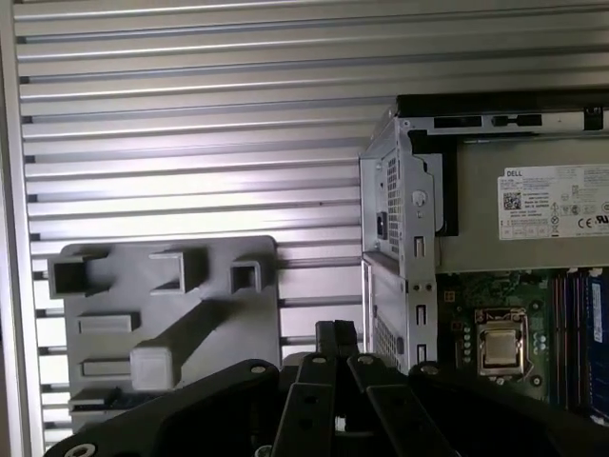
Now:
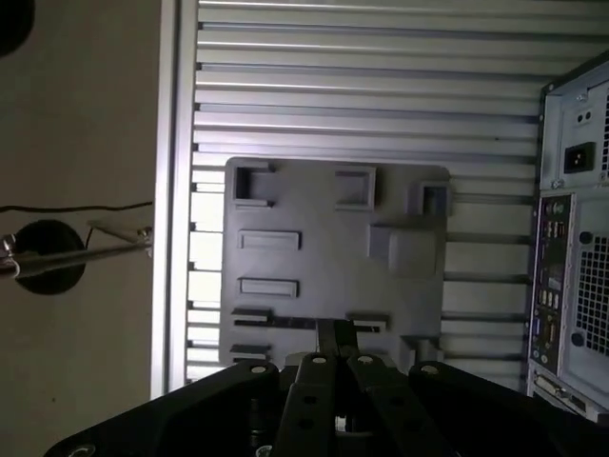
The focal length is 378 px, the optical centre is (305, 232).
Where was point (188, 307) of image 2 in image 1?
[42, 391]
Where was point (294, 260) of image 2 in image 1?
[129, 341]
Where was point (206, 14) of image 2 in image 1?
[28, 108]
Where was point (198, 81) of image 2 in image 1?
[28, 174]
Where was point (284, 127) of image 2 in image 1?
[114, 210]
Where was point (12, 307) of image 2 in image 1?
out of view
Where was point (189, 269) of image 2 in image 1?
[40, 354]
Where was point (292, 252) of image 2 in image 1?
[126, 334]
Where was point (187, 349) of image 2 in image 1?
[44, 431]
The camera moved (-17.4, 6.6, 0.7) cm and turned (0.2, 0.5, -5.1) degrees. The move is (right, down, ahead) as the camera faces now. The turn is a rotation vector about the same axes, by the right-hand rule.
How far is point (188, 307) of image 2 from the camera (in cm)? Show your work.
Same point in image 1: (42, 391)
Lens distortion: small
Corrected for the turn = (42, 391) rotated by (-0.2, -0.5, 5.1) degrees = (23, 369)
Disparity in x = 23 - 188 = -165 px
Pixels from centre = 23 - 305 = -282 px
Depth = (focal length * move right - pixels from centre * move ahead) / disparity = (378 * (-17.4) - (-282) * 0.7) / (-165) = (-6577.2 - (-197.4)) / (-165) = -6379.8 / (-165) = 38.7 cm
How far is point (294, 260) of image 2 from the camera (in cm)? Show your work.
Same point in image 1: (129, 341)
Lens distortion: small
Corrected for the turn = (129, 341) rotated by (-0.2, -0.5, 5.1) degrees = (116, 327)
Disparity in x = 116 - 294 = -178 px
Pixels from centre = 116 - 305 = -189 px
Depth = (focal length * move right - pixels from centre * move ahead) / disparity = (378 * (-17.4) - (-189) * 0.7) / (-178) = (-6577.2 - (-132.3)) / (-178) = -6444.9 / (-178) = 36.2 cm
